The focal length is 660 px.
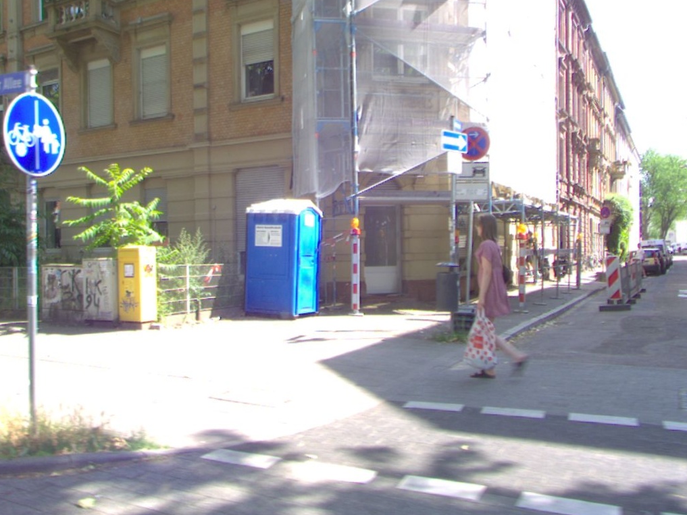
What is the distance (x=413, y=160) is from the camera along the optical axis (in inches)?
673

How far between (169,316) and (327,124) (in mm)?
5216

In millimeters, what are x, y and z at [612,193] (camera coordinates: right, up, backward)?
(24826, 5801, -65522)

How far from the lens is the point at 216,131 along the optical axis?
17.6 m

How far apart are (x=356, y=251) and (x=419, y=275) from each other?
3884 mm

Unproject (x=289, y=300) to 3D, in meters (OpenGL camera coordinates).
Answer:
(-1.06, -0.80, -12.74)

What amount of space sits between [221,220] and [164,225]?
2463 millimetres

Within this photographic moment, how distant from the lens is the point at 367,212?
1714 cm

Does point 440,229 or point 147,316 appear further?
point 440,229

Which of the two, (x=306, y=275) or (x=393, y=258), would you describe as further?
(x=393, y=258)

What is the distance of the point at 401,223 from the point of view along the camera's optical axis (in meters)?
17.4

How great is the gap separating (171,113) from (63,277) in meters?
8.23

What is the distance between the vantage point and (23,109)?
4.66 m

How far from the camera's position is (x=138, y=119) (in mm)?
18901

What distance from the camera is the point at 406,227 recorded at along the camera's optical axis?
17226 millimetres

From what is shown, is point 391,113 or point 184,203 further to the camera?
point 184,203

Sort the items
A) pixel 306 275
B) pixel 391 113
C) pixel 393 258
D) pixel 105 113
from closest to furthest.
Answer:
pixel 306 275 → pixel 391 113 → pixel 393 258 → pixel 105 113

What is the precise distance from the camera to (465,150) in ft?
36.7

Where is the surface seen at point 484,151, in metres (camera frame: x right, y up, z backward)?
(2.42, 1.78, -11.94)

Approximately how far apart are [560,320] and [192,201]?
9.88 meters

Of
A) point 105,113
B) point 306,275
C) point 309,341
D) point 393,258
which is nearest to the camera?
point 309,341

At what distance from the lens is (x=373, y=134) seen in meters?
14.6

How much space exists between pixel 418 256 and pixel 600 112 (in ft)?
146
